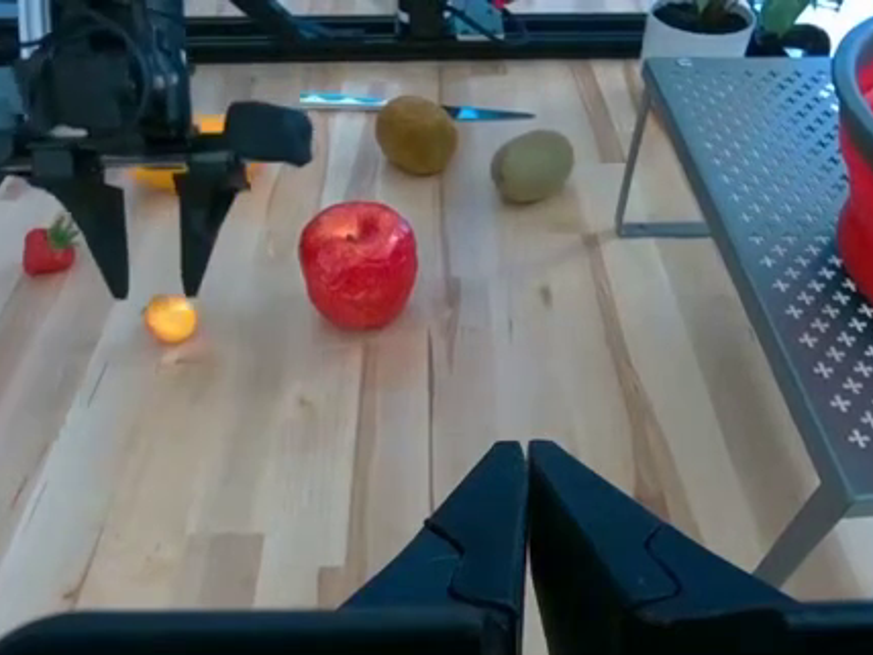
Q: Which horizontal direction in the frame leads the strawberry located at (52, 243) to the fruit located at (413, 123)?
Options: left | right
A: right
Q: Horizontally, relative to the red apple, is the strawberry located at (52, 243) left or right in the picture?
Options: right | left
A: left
Q: With the gripper fingers opening to 20 cm, is the red apple too wide to fit between them?
Options: No | Yes
A: No
Q: In terms of width, is the fruit located at (413, 123) smaller than 14 cm?
Options: No | Yes
A: Yes
